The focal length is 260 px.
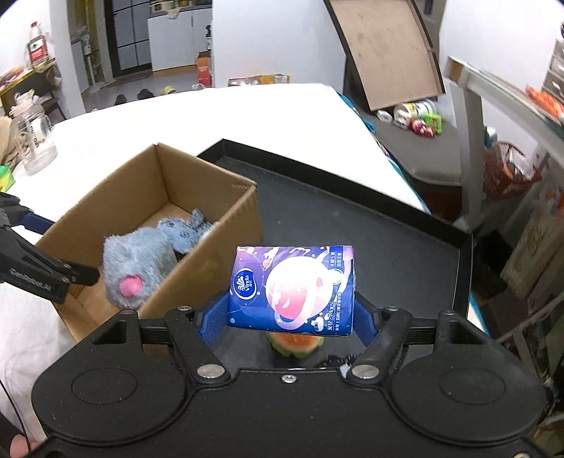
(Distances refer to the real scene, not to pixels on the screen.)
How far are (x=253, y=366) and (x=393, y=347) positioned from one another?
19.1 cm

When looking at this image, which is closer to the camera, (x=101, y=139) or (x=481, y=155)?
(x=481, y=155)

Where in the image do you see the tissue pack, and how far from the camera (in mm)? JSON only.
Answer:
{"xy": [293, 287], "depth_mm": 127}

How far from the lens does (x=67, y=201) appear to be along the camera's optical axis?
347 mm

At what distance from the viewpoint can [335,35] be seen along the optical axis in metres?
1.296

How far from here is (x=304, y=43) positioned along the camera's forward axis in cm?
131.3

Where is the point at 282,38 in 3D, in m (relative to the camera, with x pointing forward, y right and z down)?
(1.267, -0.038, -1.180)

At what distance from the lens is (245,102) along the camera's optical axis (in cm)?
60.5

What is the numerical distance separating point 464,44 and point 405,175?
2.262 ft

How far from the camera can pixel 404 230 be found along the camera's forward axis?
339 mm

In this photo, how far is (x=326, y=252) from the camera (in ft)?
0.430

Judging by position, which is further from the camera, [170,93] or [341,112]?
[170,93]

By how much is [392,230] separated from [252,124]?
36.3 centimetres

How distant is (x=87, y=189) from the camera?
370mm

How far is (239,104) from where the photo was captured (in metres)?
0.596

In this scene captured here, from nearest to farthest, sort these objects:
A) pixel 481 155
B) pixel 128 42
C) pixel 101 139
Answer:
pixel 481 155 → pixel 101 139 → pixel 128 42

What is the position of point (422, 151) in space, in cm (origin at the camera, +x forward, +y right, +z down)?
(57.1, 33.3, -20.3)

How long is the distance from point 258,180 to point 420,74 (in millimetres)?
724
